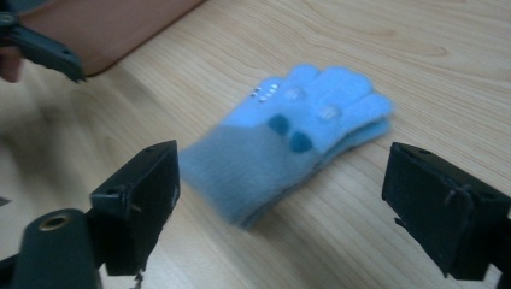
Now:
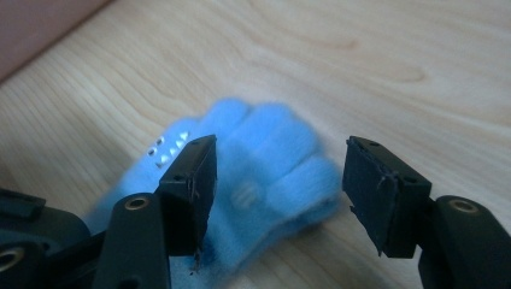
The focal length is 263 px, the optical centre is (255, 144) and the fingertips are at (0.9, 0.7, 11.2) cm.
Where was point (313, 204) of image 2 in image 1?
[376, 118]
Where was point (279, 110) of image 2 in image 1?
[342, 69]
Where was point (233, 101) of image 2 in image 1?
[308, 66]
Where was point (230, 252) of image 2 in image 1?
[321, 141]
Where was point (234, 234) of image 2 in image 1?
[323, 131]
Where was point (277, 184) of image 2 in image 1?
[348, 109]
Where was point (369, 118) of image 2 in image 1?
[406, 79]
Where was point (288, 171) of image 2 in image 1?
[354, 102]
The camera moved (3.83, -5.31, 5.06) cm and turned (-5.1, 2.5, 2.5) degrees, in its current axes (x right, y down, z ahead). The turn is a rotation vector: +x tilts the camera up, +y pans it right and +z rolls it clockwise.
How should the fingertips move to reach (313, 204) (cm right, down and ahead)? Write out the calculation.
In image 1: (376, 118)
Lens distortion: small
With the camera's turn undone = (376, 118) rotated by (5.1, -2.5, -2.5) degrees = (362, 90)
Shift in y = 90 - 204 = -114 px
Pixels from centre = 90 - 144 = -54 px
Depth = (focal length × move down - pixels from centre × move ahead) / shift = (263 × (-5.31) - (-54) × 5.06) / (-114) = (-1396.53 - (-273.24)) / (-114) = -1123.29 / (-114) = 9.9 cm
Right of the camera = (x - centre x) × depth / focal length = (313 - 255) × 9.9 / 263 = 2.2 cm
Down from the camera = (y - centre y) × depth / focal length = (204 - 144) × 9.9 / 263 = 2.3 cm
Offset = (right, down, depth) - fingertips = (2.2, 2.3, 9.9) - (0.9, 0.7, 11.2) = (1.3, 1.6, -1.3) cm
Is that point where the fingertips would close? maybe
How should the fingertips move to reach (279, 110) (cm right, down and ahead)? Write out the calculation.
In image 1: (342, 69)
Lens distortion: small
With the camera's turn undone = (342, 69) rotated by (5.1, -2.5, -2.5) degrees = (328, 41)
Shift in y = 41 - 110 = -69 px
Pixels from centre = 41 - 144 = -103 px
Depth = (focal length × move down - pixels from centre × move ahead) / shift = (263 × (-5.31) - (-103) × 5.06) / (-69) = (-1396.53 - (-521.18)) / (-69) = -875.35 / (-69) = 12.7 cm
Right of the camera = (x - centre x) × depth / focal length = (279 - 255) × 12.7 / 263 = 1.2 cm
Down from the camera = (y - centre y) × depth / focal length = (110 - 144) × 12.7 / 263 = -1.6 cm
Offset = (right, down, depth) - fingertips = (1.2, -1.6, 12.7) - (0.9, 0.7, 11.2) = (0.3, -2.3, 1.5) cm
Is that point where the fingertips would close? no
